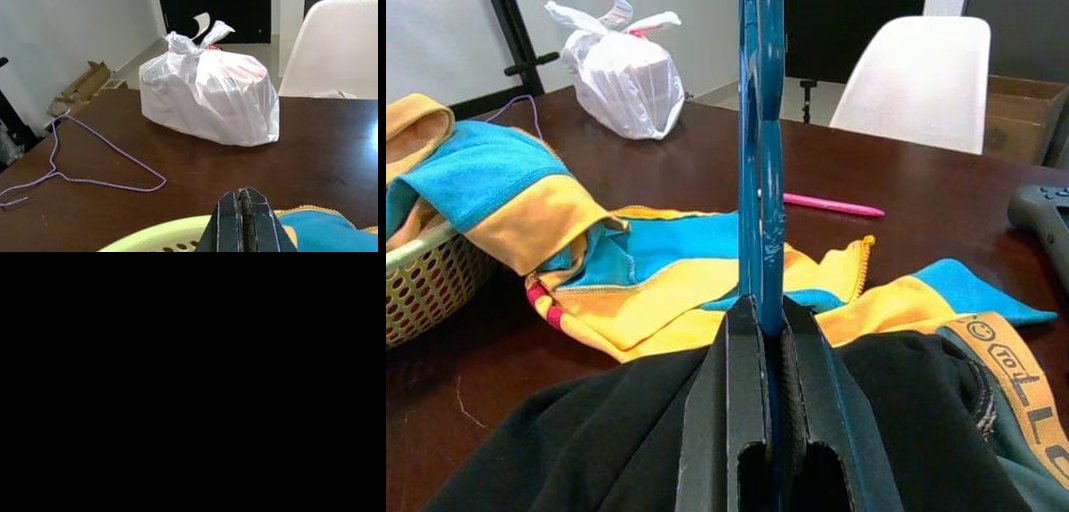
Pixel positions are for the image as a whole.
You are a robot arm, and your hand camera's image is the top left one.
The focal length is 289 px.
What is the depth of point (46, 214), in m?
0.393
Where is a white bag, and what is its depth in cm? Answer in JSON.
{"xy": [208, 93], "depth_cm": 40.2}
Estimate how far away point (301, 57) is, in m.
0.915
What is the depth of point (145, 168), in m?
0.439
